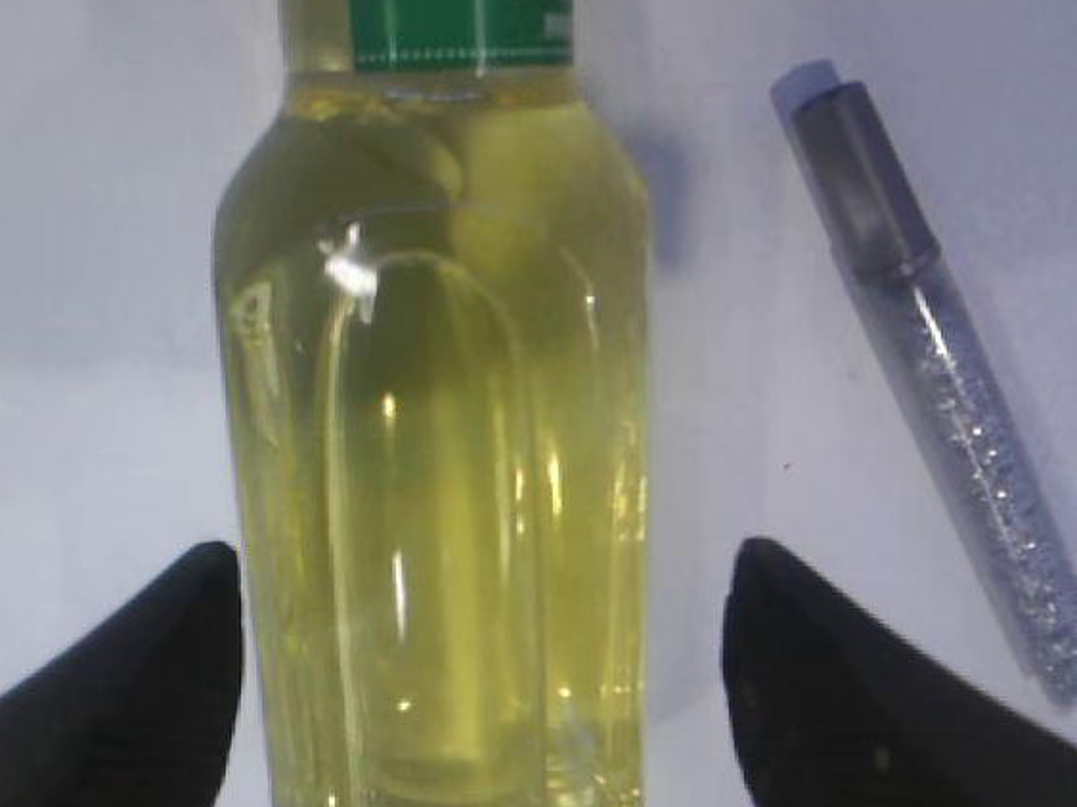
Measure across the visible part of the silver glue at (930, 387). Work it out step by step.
Real size ≈ 1.6 cm
Endpoints: (899, 401), (987, 364)
Size in the image = √((987 - 899)² + (401 - 364)²) = 95 px
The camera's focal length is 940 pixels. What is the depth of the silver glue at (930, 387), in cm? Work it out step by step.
Depth = focal length · real size / size in the image = 940 · 1.6 / 95 = 15.8 cm
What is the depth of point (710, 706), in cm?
19.6
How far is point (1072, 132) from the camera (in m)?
0.162
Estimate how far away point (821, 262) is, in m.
0.170
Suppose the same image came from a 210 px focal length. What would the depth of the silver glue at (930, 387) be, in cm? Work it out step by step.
Depth = focal length · real size / size in the image = 210 · 1.6 / 95 = 3.5 cm
